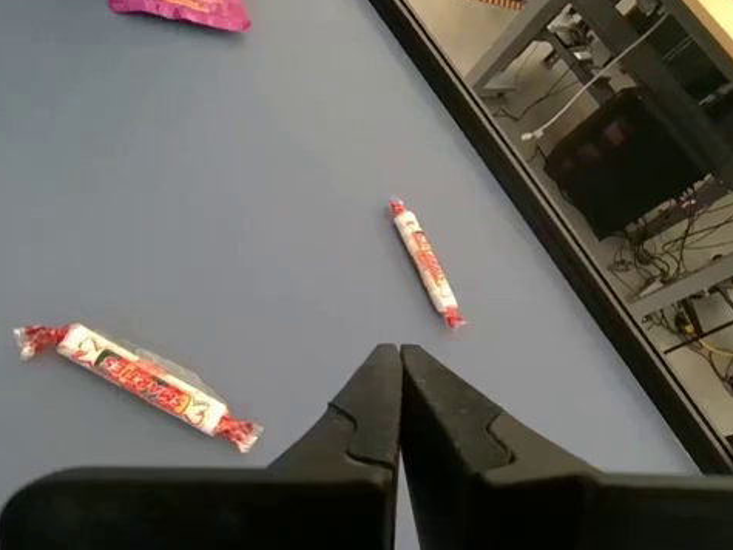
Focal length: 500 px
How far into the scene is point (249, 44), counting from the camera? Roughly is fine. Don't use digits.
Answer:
Thirty-two centimetres
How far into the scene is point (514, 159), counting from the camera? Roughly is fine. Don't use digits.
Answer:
Forty centimetres
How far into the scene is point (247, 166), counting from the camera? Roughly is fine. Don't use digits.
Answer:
Twenty-seven centimetres
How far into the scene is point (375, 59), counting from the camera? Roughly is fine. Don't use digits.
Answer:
Thirty-nine centimetres
